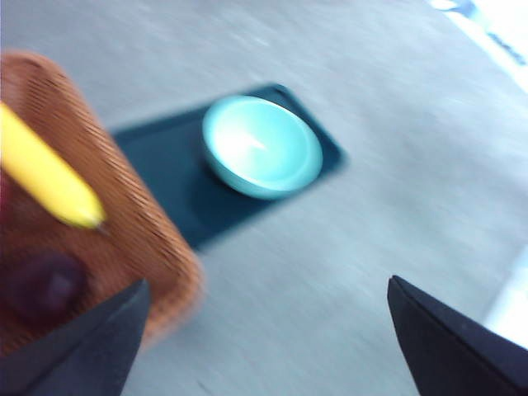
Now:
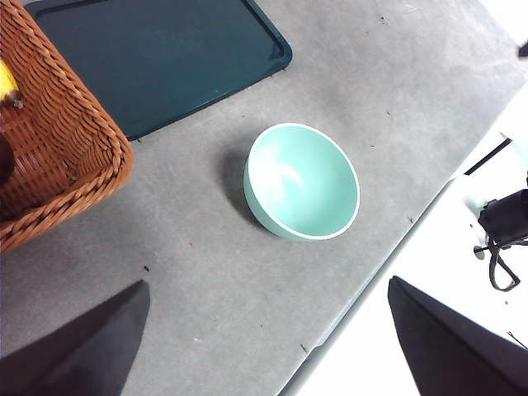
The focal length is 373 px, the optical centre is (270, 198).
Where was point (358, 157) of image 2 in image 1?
[419, 261]
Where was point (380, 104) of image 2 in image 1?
[438, 202]
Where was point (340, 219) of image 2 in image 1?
hidden
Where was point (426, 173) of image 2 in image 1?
[495, 276]
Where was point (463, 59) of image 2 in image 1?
[519, 150]
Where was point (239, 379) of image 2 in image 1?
out of view
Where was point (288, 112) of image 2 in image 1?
[345, 216]
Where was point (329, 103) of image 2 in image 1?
[385, 205]
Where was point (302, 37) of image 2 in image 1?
[355, 141]
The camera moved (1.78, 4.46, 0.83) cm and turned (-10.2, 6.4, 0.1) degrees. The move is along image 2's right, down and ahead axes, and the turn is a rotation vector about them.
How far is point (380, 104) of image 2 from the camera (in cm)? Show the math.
In image 1: (438, 202)
Lens distortion: small
Corrected for the turn = (438, 202) rotated by (10.2, -6.4, -0.1) degrees = (392, 136)
Shift in y = 136 − 104 = 32 px
Pixels from centre = 136 − 198 = -62 px
Depth = (focal length × move down − pixels from centre × move ahead) ÷ shift = (373 × 4.46 − (-62) × 0.83) ÷ 32 = (1663.58 − (-51.46)) ÷ 32 = 1715.04 ÷ 32 = 53.6 cm
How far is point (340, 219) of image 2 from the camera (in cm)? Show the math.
In image 1: hidden, so can't triangulate
Estimated depth ≈ 36.9 cm
